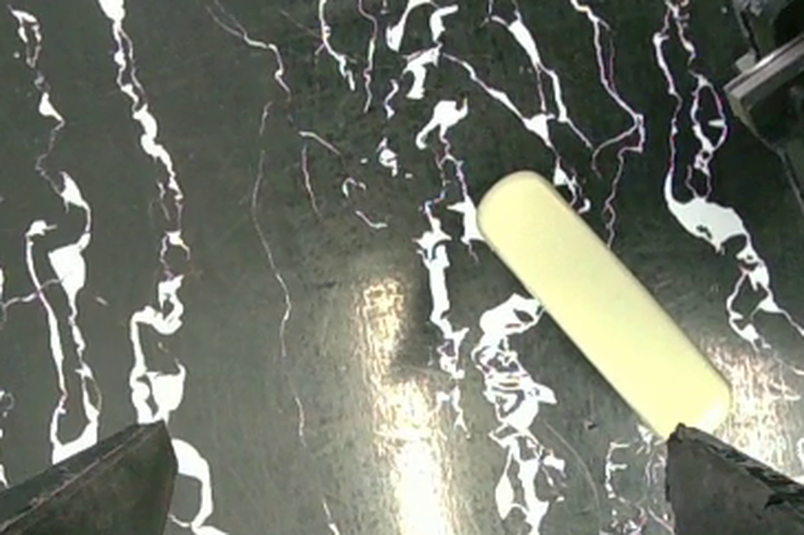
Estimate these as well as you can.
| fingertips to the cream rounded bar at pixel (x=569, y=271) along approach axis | 0.110 m. |
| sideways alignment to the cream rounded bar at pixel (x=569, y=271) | 0.048 m to the right. |
